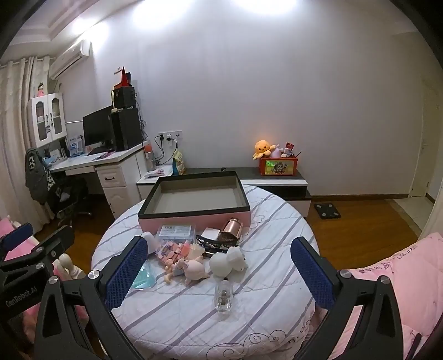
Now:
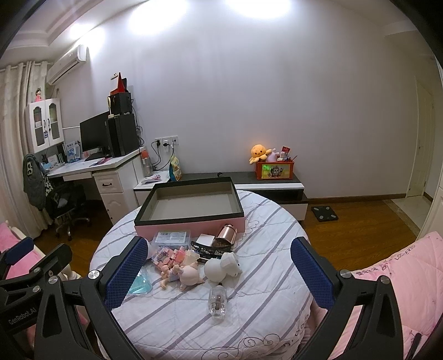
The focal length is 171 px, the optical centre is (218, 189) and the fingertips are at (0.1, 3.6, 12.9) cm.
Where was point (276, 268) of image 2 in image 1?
[282, 263]
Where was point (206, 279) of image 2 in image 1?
[211, 273]
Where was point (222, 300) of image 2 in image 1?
[229, 295]
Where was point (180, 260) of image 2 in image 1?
[185, 254]
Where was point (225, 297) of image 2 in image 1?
[231, 291]
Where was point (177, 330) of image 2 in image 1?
[181, 326]
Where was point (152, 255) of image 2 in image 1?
[156, 249]
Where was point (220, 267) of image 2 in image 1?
[226, 261]
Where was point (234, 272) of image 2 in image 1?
[240, 267]
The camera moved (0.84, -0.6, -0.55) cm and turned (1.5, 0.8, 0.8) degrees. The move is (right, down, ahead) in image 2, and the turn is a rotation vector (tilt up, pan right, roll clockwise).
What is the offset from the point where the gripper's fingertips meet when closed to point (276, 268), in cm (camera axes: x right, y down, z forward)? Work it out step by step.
In image 1: (282, 263)
Lens distortion: too large to triangulate
Depth by eye ≈ 30.6 cm
Right of the camera ≈ 11.8 cm
Down from the camera ≈ 15.9 cm
Offset = (right, down, depth) − fingertips = (11.8, 15.9, 30.6) − (0.1, 3.6, 12.9) = (11.7, 12.3, 17.7) cm
Between the fingers? no
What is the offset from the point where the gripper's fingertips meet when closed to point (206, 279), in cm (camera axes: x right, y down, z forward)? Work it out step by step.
In image 1: (211, 273)
Lens distortion: too large to triangulate
Depth by eye ≈ 30.3 cm
Right of the camera ≈ -2.3 cm
Down from the camera ≈ 17.5 cm
Offset = (right, down, depth) − fingertips = (-2.3, 17.5, 30.3) − (0.1, 3.6, 12.9) = (-2.4, 13.9, 17.4) cm
Between the fingers? no
